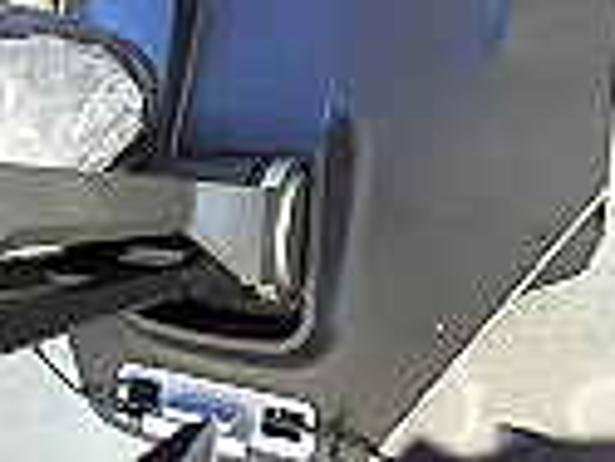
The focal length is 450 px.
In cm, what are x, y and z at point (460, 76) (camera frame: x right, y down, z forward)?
(12.6, -12.8, 37.1)

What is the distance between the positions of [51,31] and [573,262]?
42.6 centimetres

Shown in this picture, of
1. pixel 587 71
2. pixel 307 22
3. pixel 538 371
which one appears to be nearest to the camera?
pixel 587 71

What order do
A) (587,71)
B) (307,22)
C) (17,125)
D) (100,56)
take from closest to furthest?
(17,125)
(100,56)
(587,71)
(307,22)

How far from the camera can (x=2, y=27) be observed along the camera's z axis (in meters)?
0.24

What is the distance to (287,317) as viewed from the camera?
0.39m

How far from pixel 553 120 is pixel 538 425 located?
0.47 m

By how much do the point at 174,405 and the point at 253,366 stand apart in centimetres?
10.9

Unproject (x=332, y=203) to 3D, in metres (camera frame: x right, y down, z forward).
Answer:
(0.021, -0.023, 0.386)

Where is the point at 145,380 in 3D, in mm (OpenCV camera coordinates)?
(-162, 150, 439)

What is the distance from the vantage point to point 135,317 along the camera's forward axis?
44.4cm

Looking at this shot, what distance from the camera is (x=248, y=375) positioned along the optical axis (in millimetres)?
394

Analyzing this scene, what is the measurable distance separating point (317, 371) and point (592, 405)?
0.46 meters

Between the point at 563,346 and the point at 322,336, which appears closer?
the point at 322,336

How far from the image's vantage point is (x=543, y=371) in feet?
2.16

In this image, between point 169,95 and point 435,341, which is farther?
point 169,95

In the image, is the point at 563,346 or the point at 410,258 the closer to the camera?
the point at 410,258

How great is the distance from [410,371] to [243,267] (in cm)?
16.7

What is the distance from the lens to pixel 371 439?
37.5cm

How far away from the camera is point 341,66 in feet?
1.30

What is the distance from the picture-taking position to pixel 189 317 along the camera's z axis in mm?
421

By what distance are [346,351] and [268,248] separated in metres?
0.12

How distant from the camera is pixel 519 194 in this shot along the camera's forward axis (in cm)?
35.3
